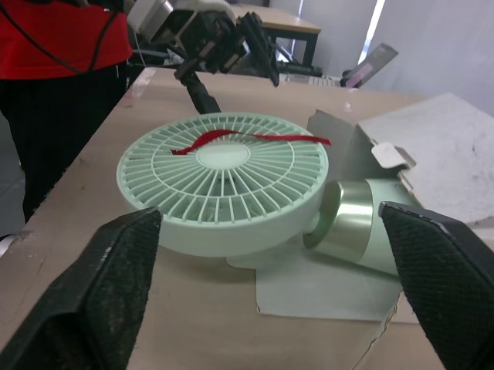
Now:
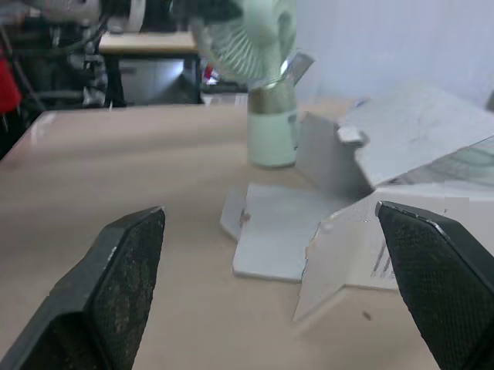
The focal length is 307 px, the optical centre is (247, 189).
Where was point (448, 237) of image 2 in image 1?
on the gripper
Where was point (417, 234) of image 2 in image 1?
on the gripper
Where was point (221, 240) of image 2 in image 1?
hidden
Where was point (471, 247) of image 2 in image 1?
on the gripper
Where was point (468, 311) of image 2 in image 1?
on the gripper
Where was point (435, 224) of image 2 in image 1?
on the gripper
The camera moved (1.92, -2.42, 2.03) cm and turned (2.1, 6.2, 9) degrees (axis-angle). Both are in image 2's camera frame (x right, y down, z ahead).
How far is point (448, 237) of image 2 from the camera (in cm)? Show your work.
Same point in image 1: it moves with the camera, so can't triangulate
Estimated depth ≈ 6.8 cm
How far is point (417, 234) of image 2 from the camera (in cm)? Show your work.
Same point in image 1: it moves with the camera, so can't triangulate
Estimated depth ≈ 7.9 cm
